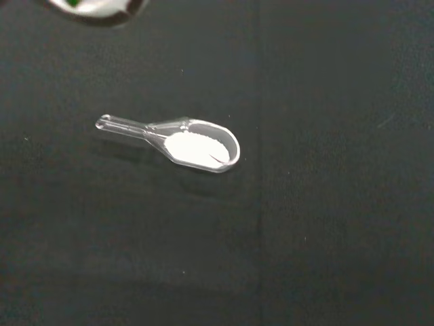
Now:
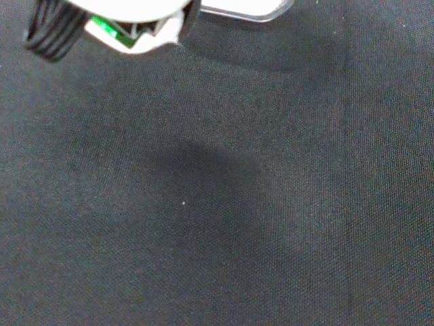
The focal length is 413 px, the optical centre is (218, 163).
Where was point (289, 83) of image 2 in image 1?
[234, 203]
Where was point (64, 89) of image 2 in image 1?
[119, 209]
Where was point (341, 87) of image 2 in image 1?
[260, 205]
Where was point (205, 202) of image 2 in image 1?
[195, 269]
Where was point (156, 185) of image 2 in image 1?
[171, 261]
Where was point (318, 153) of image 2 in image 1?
[249, 242]
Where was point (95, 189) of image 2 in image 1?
[141, 264]
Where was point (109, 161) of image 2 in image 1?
[146, 249]
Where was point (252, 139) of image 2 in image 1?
[217, 235]
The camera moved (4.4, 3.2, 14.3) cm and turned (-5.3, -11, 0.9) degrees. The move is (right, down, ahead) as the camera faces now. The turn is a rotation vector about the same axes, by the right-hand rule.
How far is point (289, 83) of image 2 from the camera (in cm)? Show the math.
In image 1: (234, 203)
Lens distortion: small
With the camera's turn undone = (234, 203) rotated by (5.3, 11, -0.9) degrees = (315, 164)
Parallax in y = 164 − 83 = 81 px
Pixels from centre = 164 − 163 = 1 px
Depth = (focal length × move down − pixels from centre × move ahead) ÷ parallax = (413 × 3.2 − 1 × 14.3) ÷ 81 = (1321.6 − 14.3) ÷ 81 = 1307.3 ÷ 81 = 16.1 cm
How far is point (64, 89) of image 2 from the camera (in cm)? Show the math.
In image 1: (119, 209)
Lens distortion: small
With the camera's turn undone = (119, 209) rotated by (5.3, 11, -0.9) degrees = (201, 171)
Parallax in x = 201 − 64 = 137 px
Pixels from centre = 201 − 218 = -17 px
Depth = (focal length × move right − pixels from centre × move ahead) ÷ parallax = (413 × 4.4 − (-17) × 14.3) ÷ 137 = (1817.2 − (-243.1)) ÷ 137 = 2060.3 ÷ 137 = 15.0 cm
